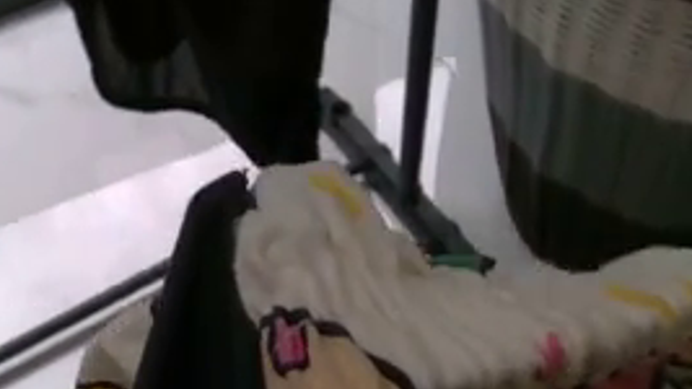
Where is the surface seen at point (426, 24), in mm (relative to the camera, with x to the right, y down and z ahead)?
(70, -160, 835)

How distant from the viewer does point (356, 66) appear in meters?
1.233

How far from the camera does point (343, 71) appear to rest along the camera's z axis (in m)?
1.229

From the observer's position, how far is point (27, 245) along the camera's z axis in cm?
103.8

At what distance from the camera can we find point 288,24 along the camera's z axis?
56.8 centimetres

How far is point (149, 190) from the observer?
109.5cm

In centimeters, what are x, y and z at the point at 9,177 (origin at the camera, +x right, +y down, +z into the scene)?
(-46.5, -2.4, 110.2)

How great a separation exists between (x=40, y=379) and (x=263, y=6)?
0.587 metres

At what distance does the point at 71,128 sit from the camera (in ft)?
3.804

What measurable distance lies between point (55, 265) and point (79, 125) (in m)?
0.235

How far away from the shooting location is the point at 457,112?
3.893 feet

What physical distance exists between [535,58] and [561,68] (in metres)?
0.030

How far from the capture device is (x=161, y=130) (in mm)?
1158

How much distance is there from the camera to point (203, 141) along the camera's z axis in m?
1.145

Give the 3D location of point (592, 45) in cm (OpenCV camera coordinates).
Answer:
(19.1, -11.9, 73.4)

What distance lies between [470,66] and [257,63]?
0.689m
